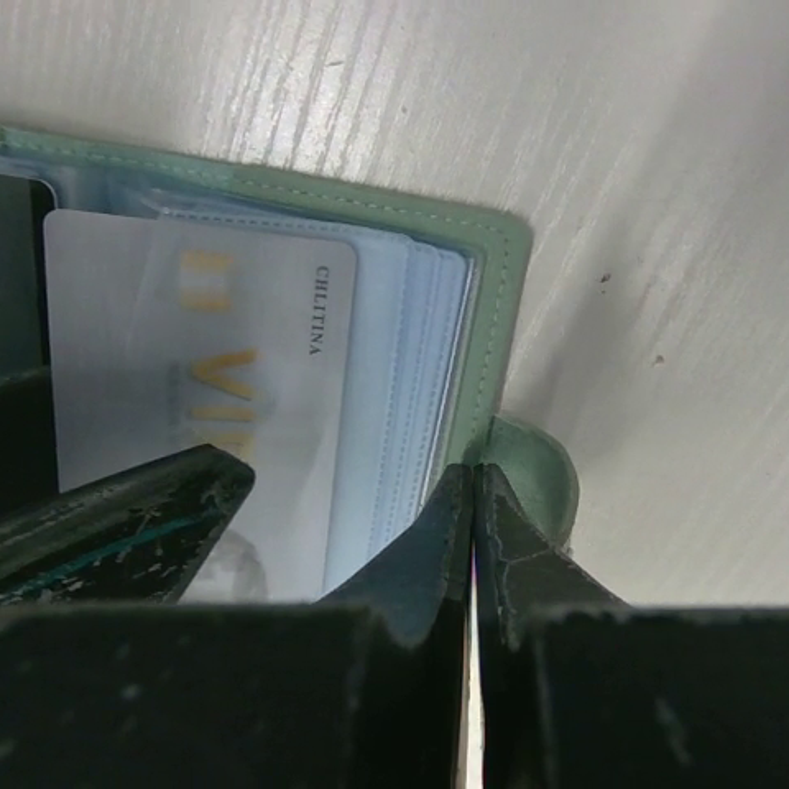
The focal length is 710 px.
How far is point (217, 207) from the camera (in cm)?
13.6
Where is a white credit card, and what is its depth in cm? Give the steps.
Position in the image: (199, 311)
Endpoints: (54, 397), (337, 425)
Span in the image = √((337 − 54)² + (425 − 397)²) = 284 px
Real span ≈ 5.3 cm
Distance from the camera = focal length × real span ÷ span in the image = 710 × 5.3 ÷ 284 = 13.2 cm
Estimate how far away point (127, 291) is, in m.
0.13
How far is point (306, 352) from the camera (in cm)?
13.9
